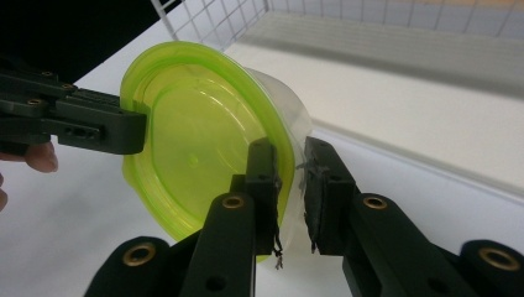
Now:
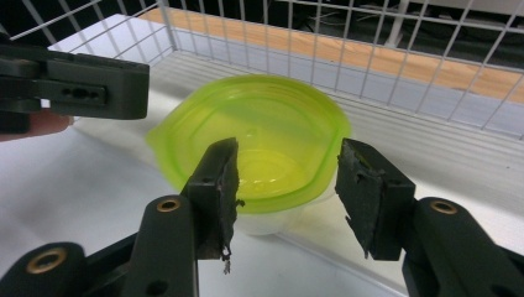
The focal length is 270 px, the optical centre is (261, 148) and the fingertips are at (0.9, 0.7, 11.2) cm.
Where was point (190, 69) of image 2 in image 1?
[285, 26]
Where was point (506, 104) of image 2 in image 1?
out of view
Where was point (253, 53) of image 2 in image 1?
[348, 3]
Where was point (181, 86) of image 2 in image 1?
[280, 40]
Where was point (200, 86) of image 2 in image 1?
[297, 38]
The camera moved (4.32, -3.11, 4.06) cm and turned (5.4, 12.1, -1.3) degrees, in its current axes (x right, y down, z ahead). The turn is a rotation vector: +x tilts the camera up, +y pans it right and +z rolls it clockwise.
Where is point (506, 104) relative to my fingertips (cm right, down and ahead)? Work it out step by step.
Same point in image 1: out of view, so can't triangulate
Estimated depth ≈ 24.1 cm
Right of the camera ≈ 22.1 cm
Down from the camera ≈ -3.9 cm
Offset = (right, down, depth) − fingertips = (22.1, -3.9, 24.1) − (0.9, 0.7, 11.2) = (21.2, -4.6, 12.9) cm
Between the fingers? no
